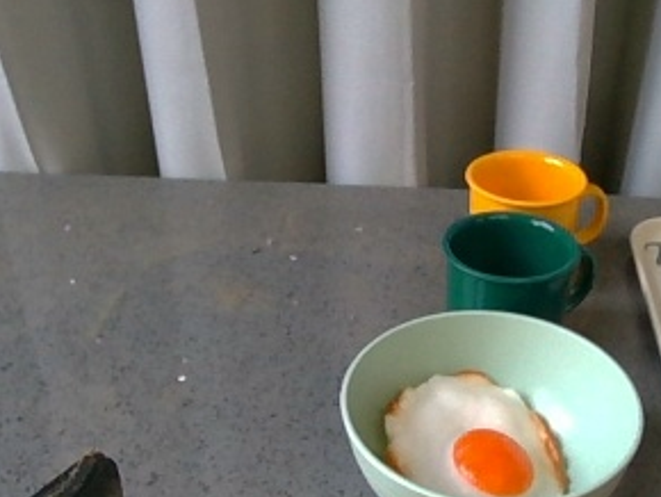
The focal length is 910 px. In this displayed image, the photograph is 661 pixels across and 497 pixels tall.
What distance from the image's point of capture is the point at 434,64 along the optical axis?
26.00 inches

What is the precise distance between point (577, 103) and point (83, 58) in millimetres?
370

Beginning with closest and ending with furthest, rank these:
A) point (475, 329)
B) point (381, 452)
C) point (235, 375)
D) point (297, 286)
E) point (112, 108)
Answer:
point (381, 452) < point (475, 329) < point (235, 375) < point (297, 286) < point (112, 108)

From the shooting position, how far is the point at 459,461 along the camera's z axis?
398 mm

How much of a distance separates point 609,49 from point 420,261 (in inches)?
8.37

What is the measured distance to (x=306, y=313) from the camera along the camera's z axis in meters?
0.553

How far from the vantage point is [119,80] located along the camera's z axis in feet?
2.379

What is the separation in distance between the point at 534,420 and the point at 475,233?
12.2 centimetres

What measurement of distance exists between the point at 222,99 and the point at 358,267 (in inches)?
6.89

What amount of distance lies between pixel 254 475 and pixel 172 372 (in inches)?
3.83

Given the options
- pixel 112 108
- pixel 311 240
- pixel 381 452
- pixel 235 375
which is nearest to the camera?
pixel 381 452

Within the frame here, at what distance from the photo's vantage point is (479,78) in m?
0.686

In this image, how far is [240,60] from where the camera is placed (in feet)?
2.224

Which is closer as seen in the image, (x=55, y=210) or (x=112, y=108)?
(x=55, y=210)

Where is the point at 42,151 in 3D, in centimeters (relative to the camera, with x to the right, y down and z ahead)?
(-21.8, -7.3, 71.5)

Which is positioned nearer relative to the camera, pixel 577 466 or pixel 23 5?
pixel 577 466

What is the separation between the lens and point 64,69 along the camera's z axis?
702mm

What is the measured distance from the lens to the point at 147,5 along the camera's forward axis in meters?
0.648

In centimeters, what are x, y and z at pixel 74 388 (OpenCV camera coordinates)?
(-13.7, 7.6, 49.6)

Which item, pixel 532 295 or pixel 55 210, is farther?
pixel 55 210

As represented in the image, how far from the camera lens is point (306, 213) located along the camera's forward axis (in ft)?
2.197

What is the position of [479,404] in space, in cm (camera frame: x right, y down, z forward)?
(7.2, 7.5, 43.2)

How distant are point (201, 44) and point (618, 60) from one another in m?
0.299
